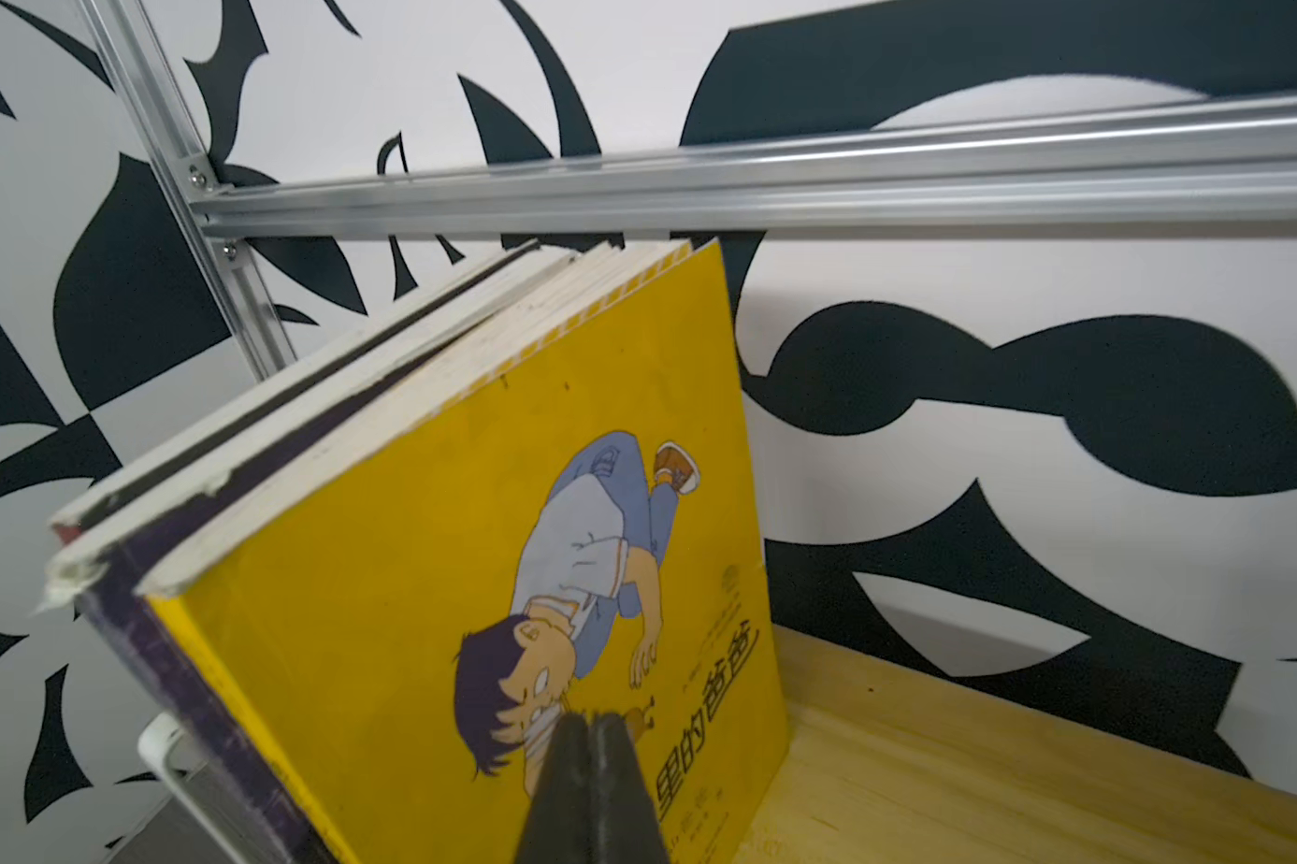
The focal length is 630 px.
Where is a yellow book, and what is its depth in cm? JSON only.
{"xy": [496, 562], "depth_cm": 13.9}
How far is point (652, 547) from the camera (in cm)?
17.9
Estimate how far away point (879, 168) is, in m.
0.246
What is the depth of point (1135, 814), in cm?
22.5
